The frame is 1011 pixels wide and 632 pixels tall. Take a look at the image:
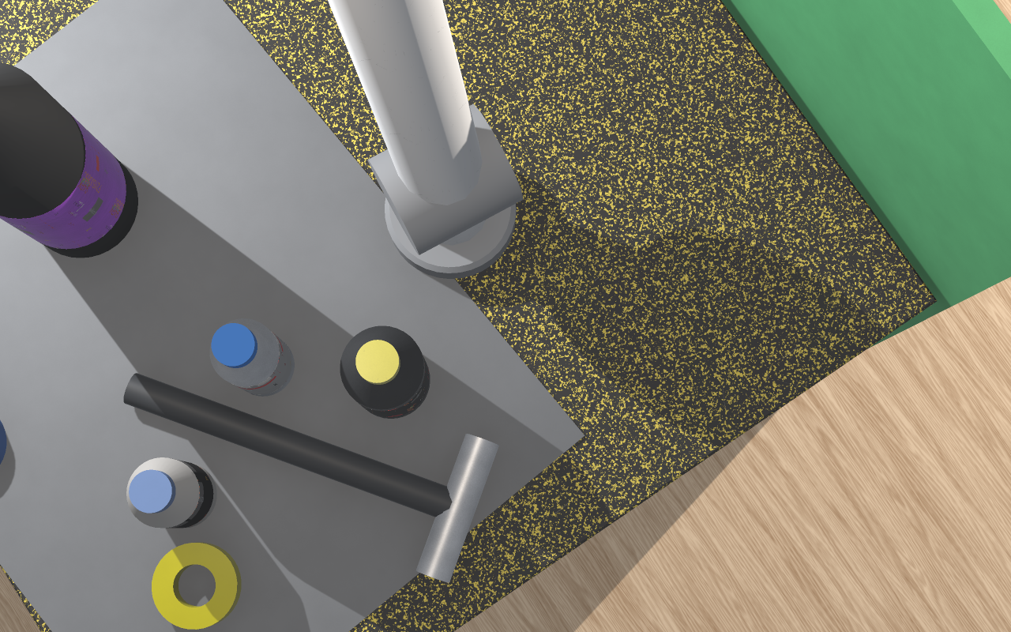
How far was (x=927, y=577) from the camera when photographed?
184.4 centimetres

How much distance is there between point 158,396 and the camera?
3.876 feet

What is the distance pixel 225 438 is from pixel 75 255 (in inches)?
7.38

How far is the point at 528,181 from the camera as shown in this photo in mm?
1232

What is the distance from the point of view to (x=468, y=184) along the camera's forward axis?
1053mm

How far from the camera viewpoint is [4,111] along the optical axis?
0.961 meters

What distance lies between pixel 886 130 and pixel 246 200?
493mm

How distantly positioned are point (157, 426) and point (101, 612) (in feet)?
0.482

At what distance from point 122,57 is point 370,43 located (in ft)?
1.561

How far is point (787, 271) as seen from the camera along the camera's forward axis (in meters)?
1.222

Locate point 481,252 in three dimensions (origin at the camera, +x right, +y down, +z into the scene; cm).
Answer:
(-1.8, -4.8, 118.7)

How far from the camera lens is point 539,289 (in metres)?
1.220

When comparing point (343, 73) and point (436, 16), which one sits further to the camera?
point (343, 73)

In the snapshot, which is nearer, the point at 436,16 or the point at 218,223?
the point at 436,16

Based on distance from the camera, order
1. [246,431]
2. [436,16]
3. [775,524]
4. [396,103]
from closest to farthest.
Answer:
1. [436,16]
2. [396,103]
3. [246,431]
4. [775,524]

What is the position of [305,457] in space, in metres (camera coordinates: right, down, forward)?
(-0.151, 0.107, 1.176)

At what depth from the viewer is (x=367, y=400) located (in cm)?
110.7

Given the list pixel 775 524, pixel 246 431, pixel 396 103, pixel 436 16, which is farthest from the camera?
pixel 775 524

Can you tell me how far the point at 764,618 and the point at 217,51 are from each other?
38.59 inches

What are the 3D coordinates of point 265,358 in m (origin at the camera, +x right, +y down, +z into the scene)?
(-0.170, 0.030, 1.103)

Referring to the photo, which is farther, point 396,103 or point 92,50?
point 92,50

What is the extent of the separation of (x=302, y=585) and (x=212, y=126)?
1.208 ft

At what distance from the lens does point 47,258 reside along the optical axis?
1.222 m
